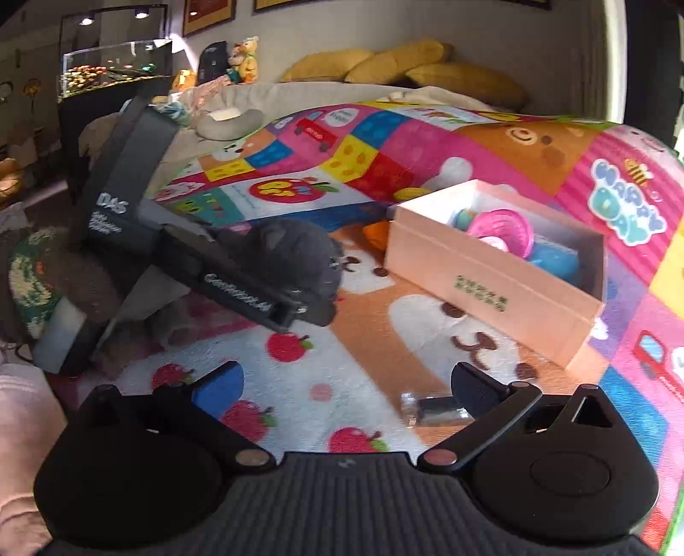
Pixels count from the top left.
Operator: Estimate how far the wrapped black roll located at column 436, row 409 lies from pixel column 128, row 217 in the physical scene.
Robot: 19.4 centimetres
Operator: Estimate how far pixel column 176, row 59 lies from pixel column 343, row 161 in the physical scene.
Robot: 249.8 centimetres
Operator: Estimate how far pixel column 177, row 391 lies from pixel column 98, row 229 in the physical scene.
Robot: 10.2 centimetres
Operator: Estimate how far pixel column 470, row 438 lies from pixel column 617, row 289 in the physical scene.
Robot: 40.9 centimetres
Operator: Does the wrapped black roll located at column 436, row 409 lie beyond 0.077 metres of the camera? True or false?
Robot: true
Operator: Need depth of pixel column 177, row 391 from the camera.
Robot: Estimated at 8.1 centimetres.
